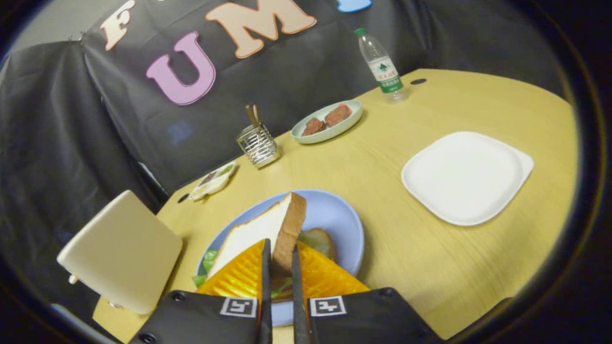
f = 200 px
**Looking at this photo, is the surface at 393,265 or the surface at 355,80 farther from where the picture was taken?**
surface at 355,80

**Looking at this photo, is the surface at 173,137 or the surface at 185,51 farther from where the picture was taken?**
surface at 173,137

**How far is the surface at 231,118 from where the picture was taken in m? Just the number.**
0.801

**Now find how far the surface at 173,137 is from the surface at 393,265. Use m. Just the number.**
0.990

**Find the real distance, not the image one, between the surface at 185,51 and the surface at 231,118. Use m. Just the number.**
0.429

